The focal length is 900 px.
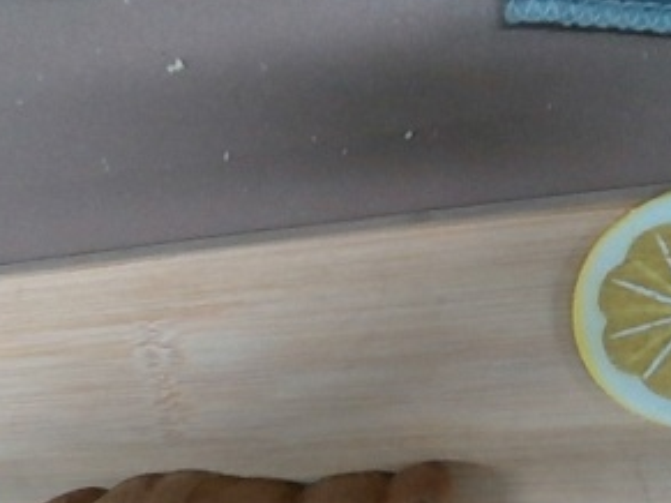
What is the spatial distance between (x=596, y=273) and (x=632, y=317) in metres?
0.01

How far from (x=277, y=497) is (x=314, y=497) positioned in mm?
11

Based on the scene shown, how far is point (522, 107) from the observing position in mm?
216

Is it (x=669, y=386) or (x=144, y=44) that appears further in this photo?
(x=144, y=44)

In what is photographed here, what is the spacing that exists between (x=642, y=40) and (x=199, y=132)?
0.356ft

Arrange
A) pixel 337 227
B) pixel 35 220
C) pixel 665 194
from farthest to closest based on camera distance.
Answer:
1. pixel 35 220
2. pixel 337 227
3. pixel 665 194

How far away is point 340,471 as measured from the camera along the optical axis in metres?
0.24

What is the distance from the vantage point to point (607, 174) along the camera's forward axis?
0.707ft

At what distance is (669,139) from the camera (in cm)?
21.0

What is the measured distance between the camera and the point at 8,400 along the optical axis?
0.842 feet

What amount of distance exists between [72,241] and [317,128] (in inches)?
3.12

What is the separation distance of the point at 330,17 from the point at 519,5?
4.4 cm

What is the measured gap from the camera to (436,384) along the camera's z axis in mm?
227

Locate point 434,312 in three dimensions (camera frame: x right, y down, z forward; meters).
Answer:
(0.024, 0.015, 0.222)

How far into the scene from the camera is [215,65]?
0.23 metres

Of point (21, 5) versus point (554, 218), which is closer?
point (554, 218)

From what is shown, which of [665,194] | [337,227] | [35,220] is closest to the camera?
[665,194]

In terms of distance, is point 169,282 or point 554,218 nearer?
point 554,218

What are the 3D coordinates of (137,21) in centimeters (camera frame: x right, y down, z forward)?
(-5.0, -5.7, 23.0)

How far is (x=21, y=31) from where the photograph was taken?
238mm

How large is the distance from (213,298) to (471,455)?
7.9 centimetres

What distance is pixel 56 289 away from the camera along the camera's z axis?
0.24 metres

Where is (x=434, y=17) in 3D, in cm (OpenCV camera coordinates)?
(2.3, -5.3, 21.4)
